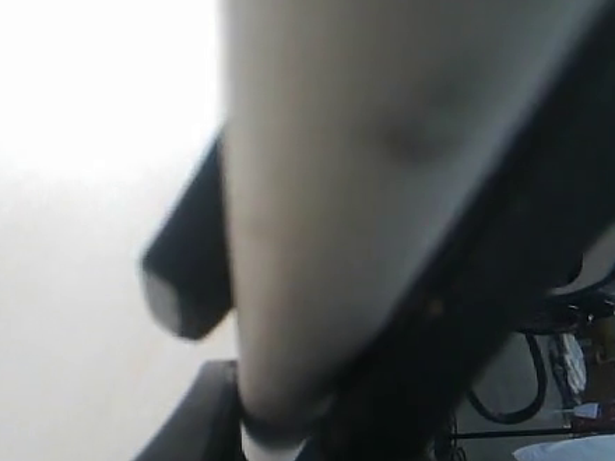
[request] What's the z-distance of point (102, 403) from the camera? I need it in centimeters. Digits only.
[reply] 29.8
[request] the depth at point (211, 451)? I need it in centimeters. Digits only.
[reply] 8.6
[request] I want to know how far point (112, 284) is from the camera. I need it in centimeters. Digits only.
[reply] 31.7
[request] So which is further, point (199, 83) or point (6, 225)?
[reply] point (199, 83)
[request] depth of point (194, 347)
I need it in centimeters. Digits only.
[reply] 36.1
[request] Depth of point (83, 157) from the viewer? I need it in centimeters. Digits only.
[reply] 31.7
